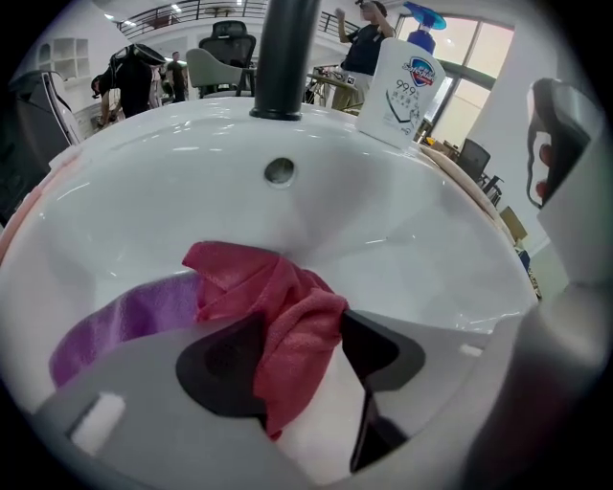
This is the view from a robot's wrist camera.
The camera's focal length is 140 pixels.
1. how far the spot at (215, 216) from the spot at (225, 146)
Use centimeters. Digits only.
5.4
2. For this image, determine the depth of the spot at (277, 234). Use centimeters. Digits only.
13.6
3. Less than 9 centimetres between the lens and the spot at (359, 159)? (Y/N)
N
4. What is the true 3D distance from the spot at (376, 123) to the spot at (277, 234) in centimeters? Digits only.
16.1
